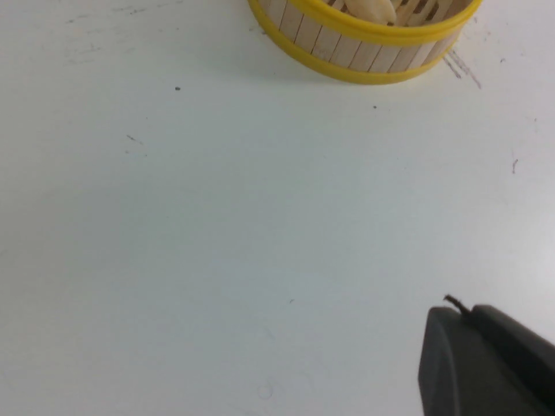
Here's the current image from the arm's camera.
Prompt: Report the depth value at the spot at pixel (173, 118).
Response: approximately 0.43 m

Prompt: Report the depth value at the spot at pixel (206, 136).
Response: approximately 0.43 m

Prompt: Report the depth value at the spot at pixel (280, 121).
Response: approximately 0.45 m

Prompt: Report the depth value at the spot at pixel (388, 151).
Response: approximately 0.46 m

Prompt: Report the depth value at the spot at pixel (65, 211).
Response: approximately 0.38 m

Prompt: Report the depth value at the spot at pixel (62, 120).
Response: approximately 0.41 m

